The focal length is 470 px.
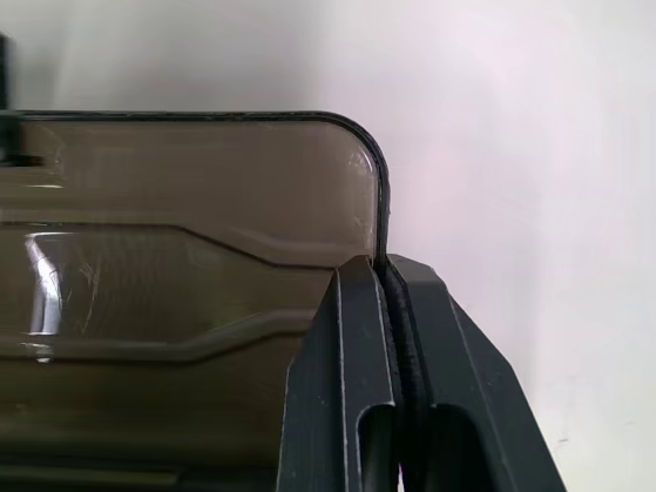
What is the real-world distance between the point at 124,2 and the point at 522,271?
0.480ft

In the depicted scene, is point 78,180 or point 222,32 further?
point 222,32

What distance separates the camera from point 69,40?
13.9cm

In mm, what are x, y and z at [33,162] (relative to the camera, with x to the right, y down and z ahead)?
(-71, -20, 107)

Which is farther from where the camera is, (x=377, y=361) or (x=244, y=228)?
(x=244, y=228)

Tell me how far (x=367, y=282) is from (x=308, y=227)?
2.9 centimetres

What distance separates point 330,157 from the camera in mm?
105

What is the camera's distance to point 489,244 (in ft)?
0.43

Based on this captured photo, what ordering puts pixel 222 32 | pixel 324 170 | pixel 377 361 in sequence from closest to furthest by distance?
1. pixel 377 361
2. pixel 324 170
3. pixel 222 32

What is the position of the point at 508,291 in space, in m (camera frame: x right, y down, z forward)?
(0.050, 0.013, 0.129)

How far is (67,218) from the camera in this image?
110 mm

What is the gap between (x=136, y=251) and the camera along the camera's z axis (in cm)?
10.9

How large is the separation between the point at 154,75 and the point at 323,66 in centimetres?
5.1

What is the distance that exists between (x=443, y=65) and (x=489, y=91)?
0.02 m

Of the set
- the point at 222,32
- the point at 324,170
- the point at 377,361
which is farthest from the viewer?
the point at 222,32

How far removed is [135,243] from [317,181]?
0.151 ft

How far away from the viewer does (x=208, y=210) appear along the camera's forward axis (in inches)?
4.20

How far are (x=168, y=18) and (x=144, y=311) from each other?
0.09m

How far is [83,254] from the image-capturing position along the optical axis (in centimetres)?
11.0

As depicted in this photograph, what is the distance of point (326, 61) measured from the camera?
5.45 inches

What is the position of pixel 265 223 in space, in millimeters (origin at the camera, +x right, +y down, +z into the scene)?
(-14, -5, 106)

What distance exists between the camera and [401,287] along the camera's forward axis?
0.258ft
